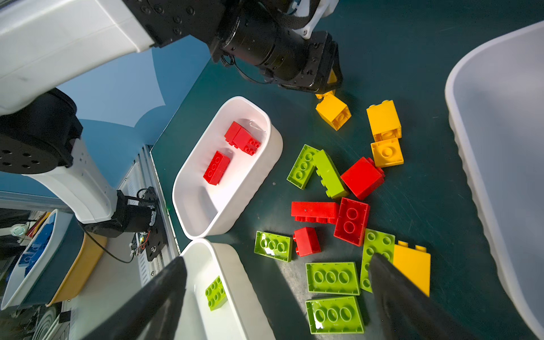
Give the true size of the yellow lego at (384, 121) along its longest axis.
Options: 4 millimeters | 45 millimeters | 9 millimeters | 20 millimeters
45 millimeters

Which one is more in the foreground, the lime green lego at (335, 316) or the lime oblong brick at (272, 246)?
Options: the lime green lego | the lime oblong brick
the lime green lego

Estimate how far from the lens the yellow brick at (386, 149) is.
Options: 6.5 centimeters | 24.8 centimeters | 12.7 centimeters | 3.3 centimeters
24.8 centimeters

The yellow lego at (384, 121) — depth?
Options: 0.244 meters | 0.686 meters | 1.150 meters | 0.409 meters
0.244 meters

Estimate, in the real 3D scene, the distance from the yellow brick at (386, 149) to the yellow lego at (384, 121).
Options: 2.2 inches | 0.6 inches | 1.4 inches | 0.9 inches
1.4 inches

